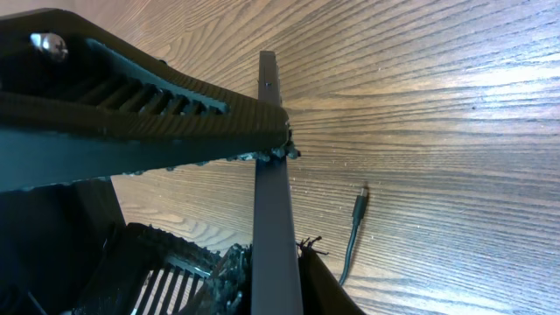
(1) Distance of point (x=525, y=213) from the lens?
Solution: 183 mm, roughly.
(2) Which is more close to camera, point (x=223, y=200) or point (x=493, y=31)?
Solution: point (x=493, y=31)
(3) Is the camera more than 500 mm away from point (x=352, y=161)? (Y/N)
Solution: N.
